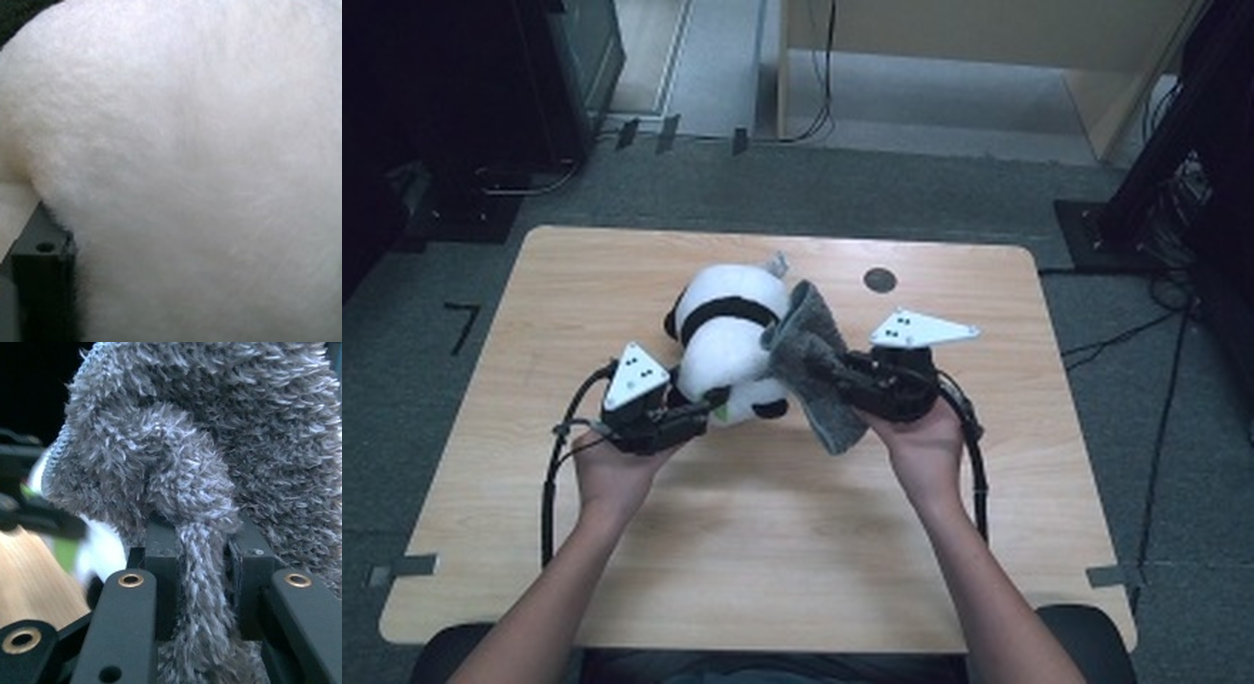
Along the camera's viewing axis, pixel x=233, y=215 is 7.3cm out.
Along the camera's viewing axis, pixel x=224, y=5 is 7.8cm out.
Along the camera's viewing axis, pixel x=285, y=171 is 7.4cm out.
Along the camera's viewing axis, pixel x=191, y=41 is 7.7cm out.
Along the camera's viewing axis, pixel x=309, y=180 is 7.5cm out.
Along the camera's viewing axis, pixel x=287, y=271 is 7.3cm out.
